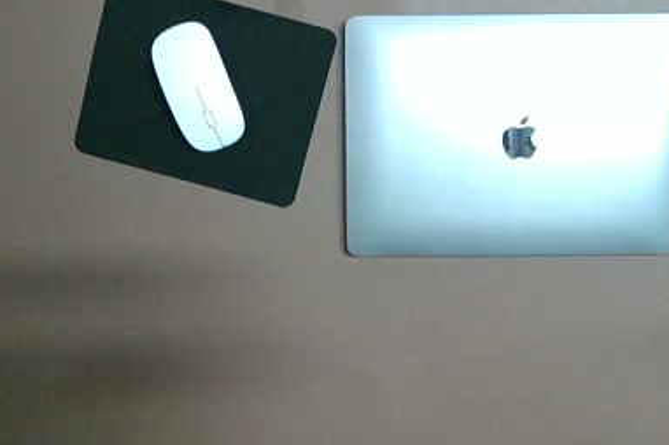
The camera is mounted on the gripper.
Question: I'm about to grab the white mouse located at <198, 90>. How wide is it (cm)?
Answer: 6 cm

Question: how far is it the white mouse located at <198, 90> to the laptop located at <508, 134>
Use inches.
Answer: 11 in

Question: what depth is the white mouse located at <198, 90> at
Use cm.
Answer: 58 cm

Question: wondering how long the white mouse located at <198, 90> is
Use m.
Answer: 0.11 m

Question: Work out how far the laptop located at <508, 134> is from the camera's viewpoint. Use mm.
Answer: 596 mm

